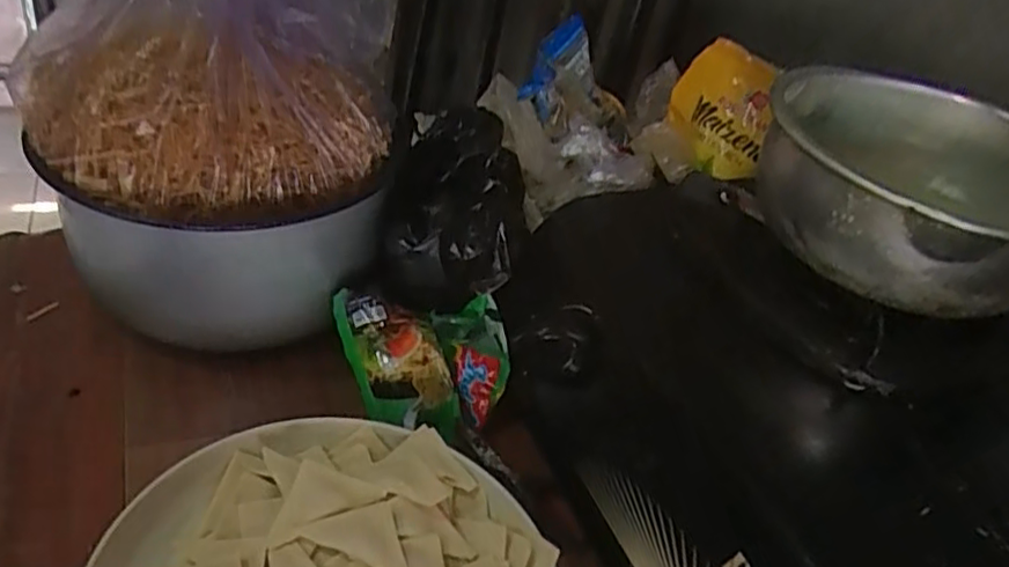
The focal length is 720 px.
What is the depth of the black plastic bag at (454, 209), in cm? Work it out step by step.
Opposite edges: (454, 107), (452, 312)
Physical span ≈ 13.6 cm
Span in pixels = sqrt((454 - 452)^2 + (312 - 107)^2) = 205 px
Depth = focal length * physical span / span in pixels = 720 * 13.6 / 205 = 47.8 cm
